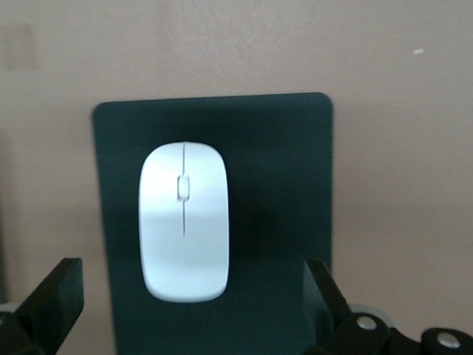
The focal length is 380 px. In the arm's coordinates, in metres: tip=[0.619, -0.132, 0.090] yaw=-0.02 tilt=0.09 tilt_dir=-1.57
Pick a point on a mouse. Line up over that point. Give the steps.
Mouse: pixel (183, 178)
Where the gripper would land: (201, 200)
Gap right in the picture: about -0.011 m
Gap up in the picture: about 0.015 m
Picture right, in the arm's axes = (cos(yaw), sin(yaw)) = (cos(-0.02), sin(-0.02)) = (1.000, -0.020)
Picture up, in the arm's axes = (-sin(yaw), cos(yaw)) = (0.020, 1.000)
Move = gap right * picture right + gap up * picture up = -0.011 * (1.000, -0.020) + 0.015 * (0.020, 1.000) = (-0.011, 0.015) m
Goal = tip + move = (0.619, -0.132) + (-0.011, 0.015) = (0.608, -0.117) m
Length of the move = sqrt((-0.011)^2 + 0.015^2) = 0.019 m
Lined up before the move (within 0.02 m)? 0.019 < 0.02, so yes
